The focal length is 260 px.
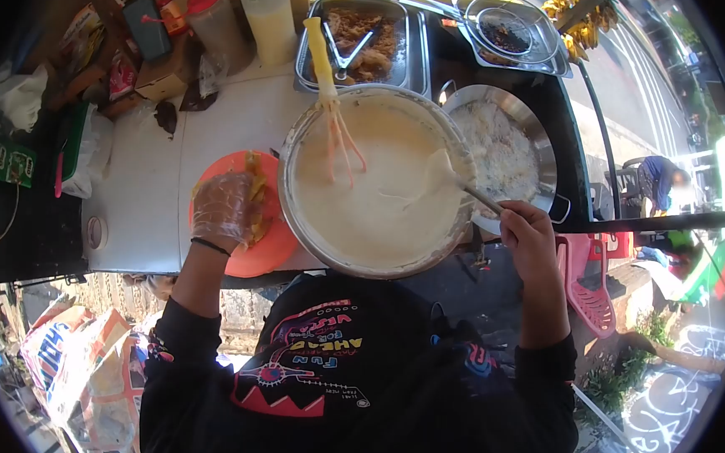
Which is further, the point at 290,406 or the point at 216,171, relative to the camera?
the point at 216,171

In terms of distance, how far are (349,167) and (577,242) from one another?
5.399ft

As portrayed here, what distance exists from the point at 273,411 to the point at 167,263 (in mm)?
425

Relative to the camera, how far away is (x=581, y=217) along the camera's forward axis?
595 millimetres

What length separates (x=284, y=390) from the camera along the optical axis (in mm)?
185

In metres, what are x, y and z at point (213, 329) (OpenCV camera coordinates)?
(-0.227, 0.157, 0.320)

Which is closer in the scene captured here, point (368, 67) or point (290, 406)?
point (290, 406)

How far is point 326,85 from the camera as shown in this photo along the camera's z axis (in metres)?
0.321

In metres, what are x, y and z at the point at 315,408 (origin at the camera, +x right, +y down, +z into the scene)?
(-0.039, 0.151, 0.171)

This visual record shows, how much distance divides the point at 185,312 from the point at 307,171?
0.926ft

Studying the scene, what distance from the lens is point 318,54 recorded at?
295mm

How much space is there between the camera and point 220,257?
1.002 feet

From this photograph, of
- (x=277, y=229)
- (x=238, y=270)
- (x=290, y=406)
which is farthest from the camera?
(x=277, y=229)

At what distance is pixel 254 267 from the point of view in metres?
0.402

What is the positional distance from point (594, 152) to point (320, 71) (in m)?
3.228

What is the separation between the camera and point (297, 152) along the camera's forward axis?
1.211 feet

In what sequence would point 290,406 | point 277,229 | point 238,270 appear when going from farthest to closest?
1. point 277,229
2. point 238,270
3. point 290,406

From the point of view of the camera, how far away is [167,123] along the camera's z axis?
16.43 inches

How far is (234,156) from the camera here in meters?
0.411

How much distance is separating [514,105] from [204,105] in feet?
2.487

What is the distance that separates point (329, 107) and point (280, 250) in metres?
0.240

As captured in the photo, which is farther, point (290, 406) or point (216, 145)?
point (216, 145)

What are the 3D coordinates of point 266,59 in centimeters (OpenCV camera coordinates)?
(-20.0, -35.0, 42.7)
